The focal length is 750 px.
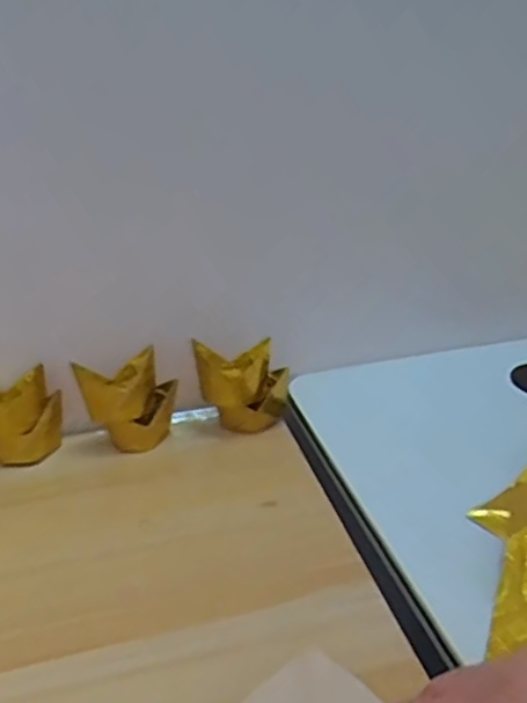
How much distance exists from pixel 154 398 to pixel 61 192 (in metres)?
0.29

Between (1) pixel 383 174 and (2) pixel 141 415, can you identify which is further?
(1) pixel 383 174

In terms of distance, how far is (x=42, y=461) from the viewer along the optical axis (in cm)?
53.3

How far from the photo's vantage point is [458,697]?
0.28 meters

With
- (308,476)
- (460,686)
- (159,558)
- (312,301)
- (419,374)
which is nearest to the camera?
(460,686)

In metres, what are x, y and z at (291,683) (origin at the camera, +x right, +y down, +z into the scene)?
(0.013, 0.157, 0.350)

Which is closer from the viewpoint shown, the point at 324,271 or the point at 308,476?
the point at 308,476

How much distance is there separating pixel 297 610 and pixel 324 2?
0.42 meters

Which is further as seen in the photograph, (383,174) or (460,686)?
(383,174)

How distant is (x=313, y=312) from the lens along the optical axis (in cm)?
76.2

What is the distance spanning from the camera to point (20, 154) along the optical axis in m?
0.71

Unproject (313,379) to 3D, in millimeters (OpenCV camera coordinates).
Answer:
(42, 24, 639)

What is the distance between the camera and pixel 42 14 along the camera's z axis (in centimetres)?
64.2

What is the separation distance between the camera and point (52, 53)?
660mm

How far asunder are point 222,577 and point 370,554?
0.295 feet

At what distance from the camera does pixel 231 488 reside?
0.50 metres

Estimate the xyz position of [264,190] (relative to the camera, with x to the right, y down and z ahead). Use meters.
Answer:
(0.001, -0.148, 0.700)

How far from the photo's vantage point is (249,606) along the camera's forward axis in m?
0.41

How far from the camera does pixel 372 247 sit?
2.262 ft

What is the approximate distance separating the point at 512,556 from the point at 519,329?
0.31 meters

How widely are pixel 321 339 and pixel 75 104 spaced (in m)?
0.32

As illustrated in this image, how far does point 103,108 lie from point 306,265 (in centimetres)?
23.6

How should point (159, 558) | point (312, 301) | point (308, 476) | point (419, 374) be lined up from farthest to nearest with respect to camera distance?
point (312, 301), point (419, 374), point (308, 476), point (159, 558)
